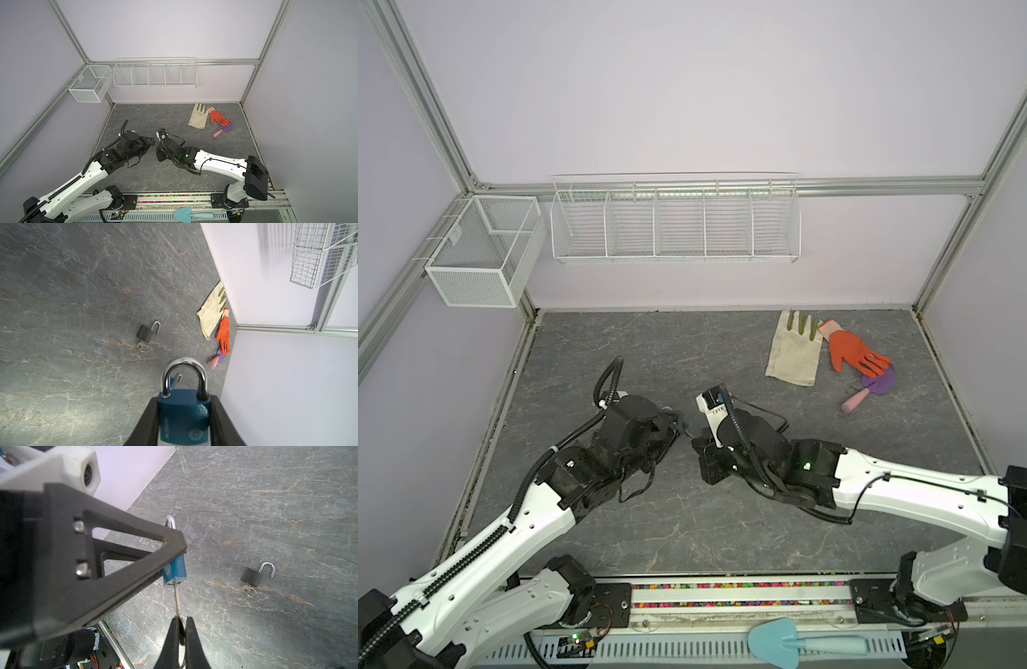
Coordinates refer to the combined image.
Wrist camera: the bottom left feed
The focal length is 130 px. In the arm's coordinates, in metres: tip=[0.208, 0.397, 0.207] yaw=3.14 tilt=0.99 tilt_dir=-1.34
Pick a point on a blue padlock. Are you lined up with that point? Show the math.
Blue padlock: at (174, 573)
Spot straight below the gripper: (211, 624)
Offset right in the picture ≈ 0.002 m
Offset up in the picture ≈ 0.032 m
Picture right, in the arm's axes = (cos(yaw), sin(yaw)) = (cos(3.14), sin(3.14)) = (-1.000, 0.002)
Picture up, in the arm's axes = (-sin(yaw), cos(yaw)) = (-0.002, -1.000)
Move = offset right × picture right + offset up × picture up = 0.002 × (-1.000, 0.002) + 0.032 × (-0.002, -1.000) = (-0.002, -0.032) m
New position = tip + move = (0.208, 0.397) + (-0.002, -0.032) = (0.206, 0.365) m
Distance to move = √((-0.002)² + (-0.032)²) = 0.032 m
Lined up (within 0.02 m)? 0.032 ≥ 0.02, so no
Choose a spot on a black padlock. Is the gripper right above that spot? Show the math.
Black padlock: at (250, 576)
Spot straight below the gripper: (211, 624)
Offset right in the picture ≈ 0.091 m
Offset up in the picture ≈ 0.080 m
Picture right, in the arm's axes = (cos(yaw), sin(yaw)) = (cos(3.14), sin(3.14)) = (-1.000, 0.002)
Picture up, in the arm's axes = (-sin(yaw), cos(yaw)) = (-0.002, -1.000)
Move = offset right × picture right + offset up × picture up = 0.091 × (-1.000, 0.002) + 0.080 × (-0.002, -1.000) = (-0.091, -0.080) m
New position = tip + move = (0.208, 0.397) + (-0.091, -0.080) = (0.117, 0.317) m
Distance to move = √((-0.091)² + (-0.080)²) = 0.121 m
Lined up (within 0.02 m)? 0.121 ≥ 0.02, so no
